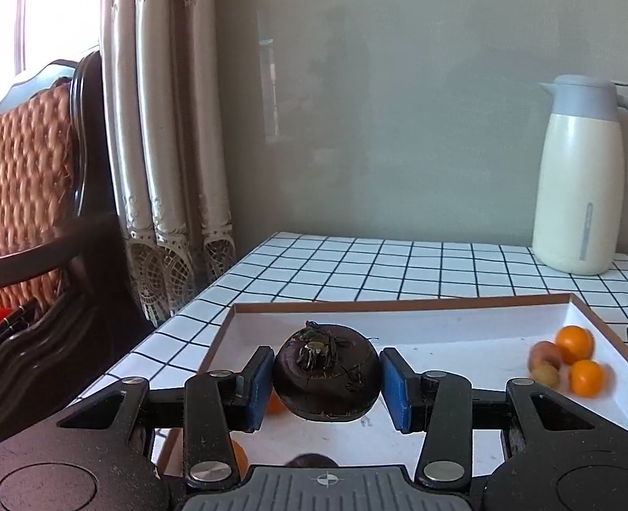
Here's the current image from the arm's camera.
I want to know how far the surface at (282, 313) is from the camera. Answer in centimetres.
~36.2 centimetres.
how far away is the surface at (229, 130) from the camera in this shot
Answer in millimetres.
~713 millimetres.
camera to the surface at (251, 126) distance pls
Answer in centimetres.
~69.8 centimetres.
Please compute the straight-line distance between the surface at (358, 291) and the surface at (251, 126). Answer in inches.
~15.4 inches.
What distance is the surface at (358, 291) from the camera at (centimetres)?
~48.3 centimetres.
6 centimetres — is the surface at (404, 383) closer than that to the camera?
No.
